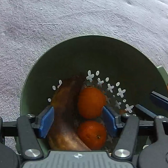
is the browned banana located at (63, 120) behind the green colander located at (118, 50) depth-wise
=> No.
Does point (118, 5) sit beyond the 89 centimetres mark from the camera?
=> No.
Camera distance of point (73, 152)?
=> 6.5 centimetres.
